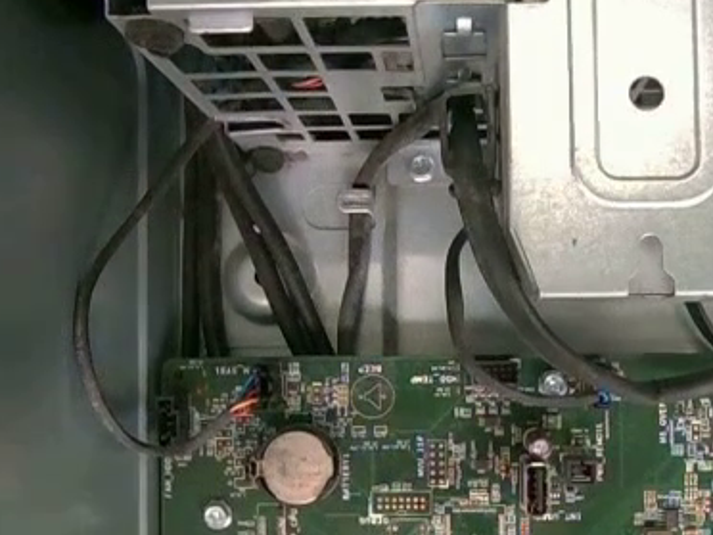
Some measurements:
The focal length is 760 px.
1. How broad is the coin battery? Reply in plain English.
Somewhere near 2.2 cm.
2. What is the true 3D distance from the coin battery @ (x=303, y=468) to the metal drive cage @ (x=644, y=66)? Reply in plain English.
Best guess: 13.4 cm.
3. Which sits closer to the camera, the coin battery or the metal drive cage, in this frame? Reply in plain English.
The metal drive cage is closer to the camera.
